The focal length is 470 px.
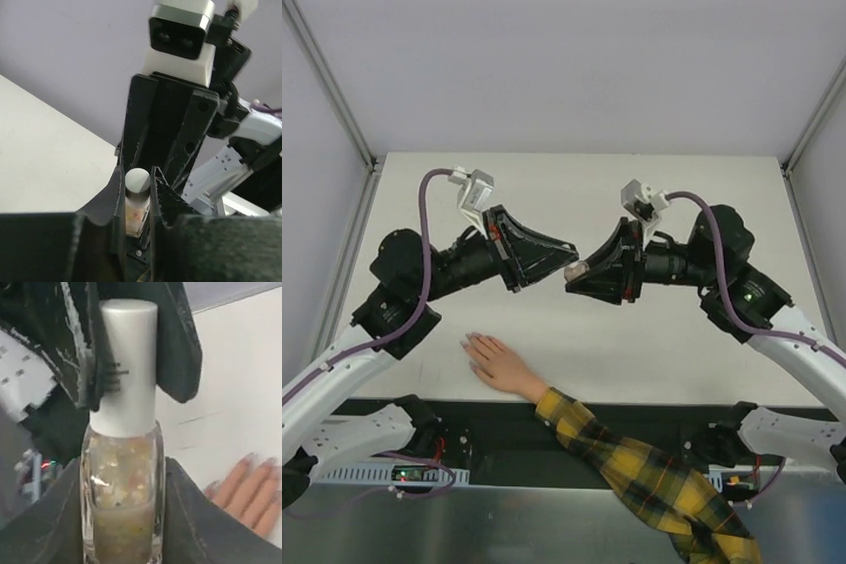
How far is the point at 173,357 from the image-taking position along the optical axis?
0.107m

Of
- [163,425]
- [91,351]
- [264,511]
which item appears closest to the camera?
[91,351]

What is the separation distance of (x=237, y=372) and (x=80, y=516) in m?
0.561

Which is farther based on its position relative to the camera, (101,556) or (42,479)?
(42,479)

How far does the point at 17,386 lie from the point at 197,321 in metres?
0.351

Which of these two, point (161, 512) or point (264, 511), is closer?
point (161, 512)

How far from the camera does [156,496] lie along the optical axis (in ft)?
0.396

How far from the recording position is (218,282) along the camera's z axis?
31.82 inches

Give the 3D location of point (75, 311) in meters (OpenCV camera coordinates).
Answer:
(-0.015, -0.025, 0.104)

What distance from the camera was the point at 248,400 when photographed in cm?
61.3

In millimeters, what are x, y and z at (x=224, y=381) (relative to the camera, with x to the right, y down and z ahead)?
(113, -56, 644)

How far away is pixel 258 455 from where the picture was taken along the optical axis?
0.561 meters

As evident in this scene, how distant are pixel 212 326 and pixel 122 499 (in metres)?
0.635

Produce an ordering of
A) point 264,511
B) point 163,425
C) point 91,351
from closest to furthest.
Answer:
point 91,351
point 264,511
point 163,425

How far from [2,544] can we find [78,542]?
2.9cm

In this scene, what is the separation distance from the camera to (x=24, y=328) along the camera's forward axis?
135 millimetres

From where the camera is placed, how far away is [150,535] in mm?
121

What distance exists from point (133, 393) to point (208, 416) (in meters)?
0.515

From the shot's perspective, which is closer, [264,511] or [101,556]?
[101,556]

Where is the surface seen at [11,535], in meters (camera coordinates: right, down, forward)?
(-0.024, 0.021, 0.087)

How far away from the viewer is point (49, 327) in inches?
4.88

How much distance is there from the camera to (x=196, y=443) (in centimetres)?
59.7

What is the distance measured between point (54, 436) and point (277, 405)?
0.918 feet
